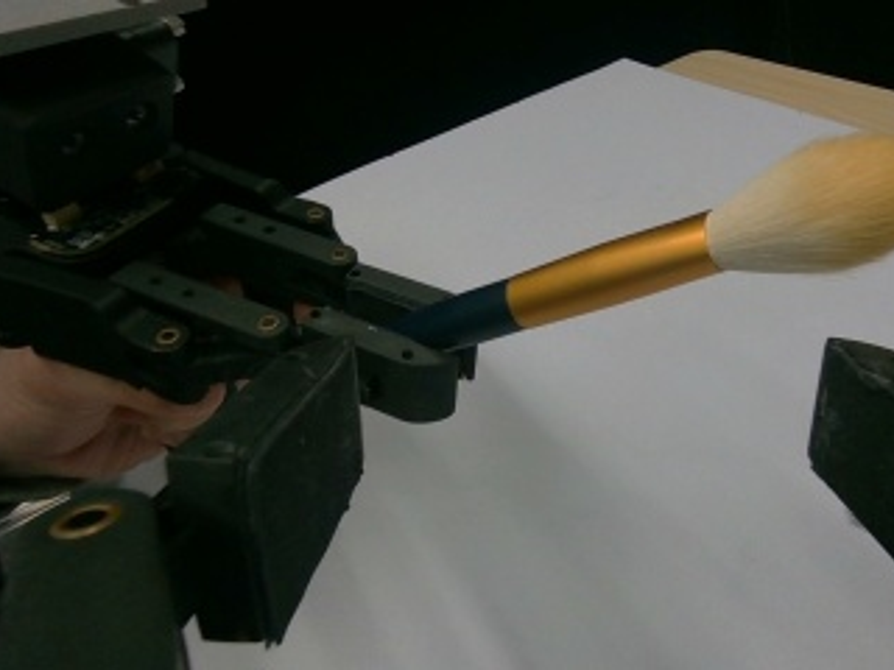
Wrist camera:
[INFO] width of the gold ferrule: 1 cm
